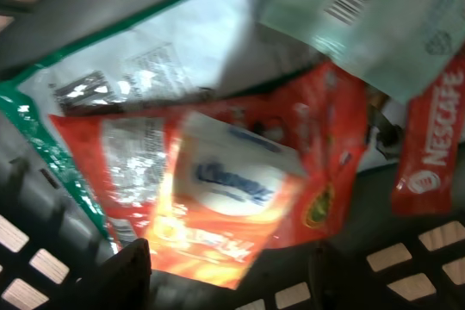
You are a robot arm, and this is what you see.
Prompt: From the end effector's own viewpoint, up or down to point at the red snack bag @ (x=437, y=111)?
A. up
B. down
Response: A

Prompt: pointing line of jaws within 4 centimeters of the white barcode label @ (x=124, y=231)
A. Yes
B. No
Response: B

Prompt: How far must I push the gripper forward so the fingertips line up with the red snack bag @ (x=437, y=111)?
A. 6.3 centimeters
B. 12.8 centimeters
Response: A

Prompt: gripper has to go right for the red snack bag @ (x=437, y=111)?
A. Yes
B. No
Response: A

